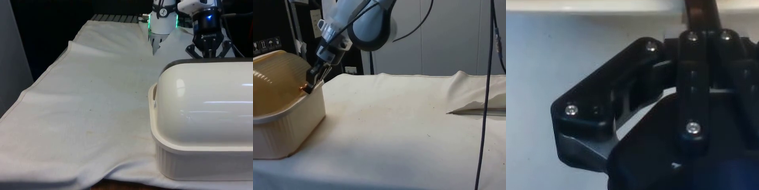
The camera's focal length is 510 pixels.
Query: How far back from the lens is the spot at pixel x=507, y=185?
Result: About 44cm
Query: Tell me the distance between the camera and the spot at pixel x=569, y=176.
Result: About 43cm
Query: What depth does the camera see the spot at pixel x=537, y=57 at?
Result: About 42cm
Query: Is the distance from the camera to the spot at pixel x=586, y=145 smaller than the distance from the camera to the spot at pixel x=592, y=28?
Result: Yes
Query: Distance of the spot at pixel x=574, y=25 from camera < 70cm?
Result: Yes
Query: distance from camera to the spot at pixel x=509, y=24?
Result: About 42cm
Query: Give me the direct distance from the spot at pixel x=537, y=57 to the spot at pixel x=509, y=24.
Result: About 4cm
